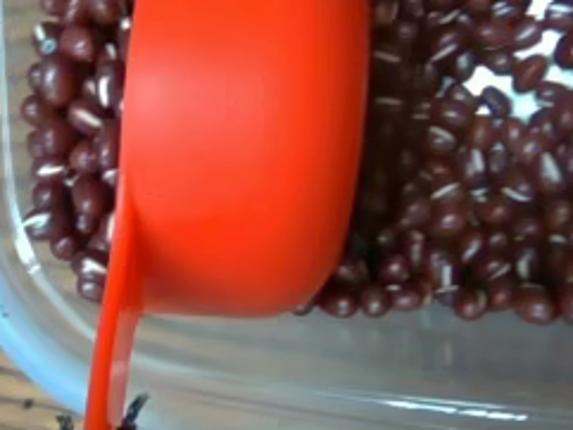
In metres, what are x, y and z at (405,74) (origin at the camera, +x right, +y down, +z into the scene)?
(0.020, -0.024, 0.141)

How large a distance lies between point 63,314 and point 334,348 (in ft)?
0.242

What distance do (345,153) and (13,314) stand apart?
0.184ft

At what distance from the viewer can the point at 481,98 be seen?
14.1 centimetres

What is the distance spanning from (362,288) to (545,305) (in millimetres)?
29

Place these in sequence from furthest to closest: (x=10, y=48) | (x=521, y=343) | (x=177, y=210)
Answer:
(x=521, y=343), (x=10, y=48), (x=177, y=210)

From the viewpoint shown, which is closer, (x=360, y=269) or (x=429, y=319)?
(x=360, y=269)

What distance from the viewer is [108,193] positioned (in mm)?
124

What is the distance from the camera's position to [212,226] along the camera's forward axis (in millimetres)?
97

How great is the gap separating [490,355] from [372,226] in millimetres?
45

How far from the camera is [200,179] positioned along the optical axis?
3.73 inches

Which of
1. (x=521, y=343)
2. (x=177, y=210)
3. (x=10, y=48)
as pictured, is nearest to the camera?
(x=177, y=210)

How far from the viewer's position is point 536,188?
5.46 inches

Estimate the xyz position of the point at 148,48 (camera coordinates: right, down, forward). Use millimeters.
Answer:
(-17, -20, 93)

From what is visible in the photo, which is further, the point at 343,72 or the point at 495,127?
the point at 495,127

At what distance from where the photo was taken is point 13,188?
0.123 meters

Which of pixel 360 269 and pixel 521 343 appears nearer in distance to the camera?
pixel 360 269

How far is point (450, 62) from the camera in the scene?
0.141 m

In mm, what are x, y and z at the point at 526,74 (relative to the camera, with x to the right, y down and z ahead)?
(39, -24, 140)

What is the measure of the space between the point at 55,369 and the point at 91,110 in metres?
0.042

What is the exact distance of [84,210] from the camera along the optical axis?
0.123 m

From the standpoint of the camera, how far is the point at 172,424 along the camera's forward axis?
18.8cm

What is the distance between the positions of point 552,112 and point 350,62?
5.2cm
